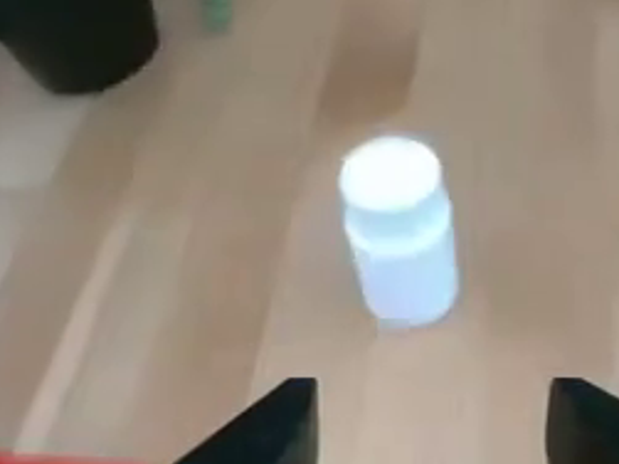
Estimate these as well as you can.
The depth of pixel (x=514, y=117) is 383 millimetres.
The camera's distance to pixel (x=87, y=144) is greater than its distance to pixel (x=255, y=359) by 118 millimetres.
Weighing pixel (x=405, y=95) against pixel (x=501, y=344) for camera distance, the nearer is pixel (x=501, y=344).
The estimated depth of pixel (x=329, y=408) from the camera is 299 millimetres.
Measured point to point, pixel (x=501, y=344) and pixel (x=87, y=144) are 254 millimetres apart.
From where the picture was taken, pixel (x=612, y=398) is about 96 millimetres away.
As the crow flies, pixel (x=255, y=359) to pixel (x=514, y=117) is 172 millimetres.
The Euclidean distance from pixel (x=329, y=408) to pixel (x=405, y=95) measures 180 millimetres.
